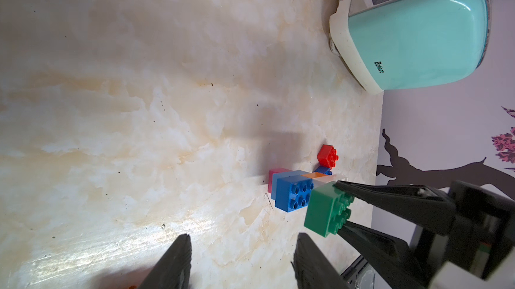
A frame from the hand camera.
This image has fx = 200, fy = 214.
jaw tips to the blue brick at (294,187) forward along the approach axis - 11.0 cm
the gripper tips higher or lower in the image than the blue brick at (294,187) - lower
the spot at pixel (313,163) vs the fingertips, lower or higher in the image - higher
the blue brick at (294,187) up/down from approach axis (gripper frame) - 6.1 cm down
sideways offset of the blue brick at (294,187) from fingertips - 6.1 cm right
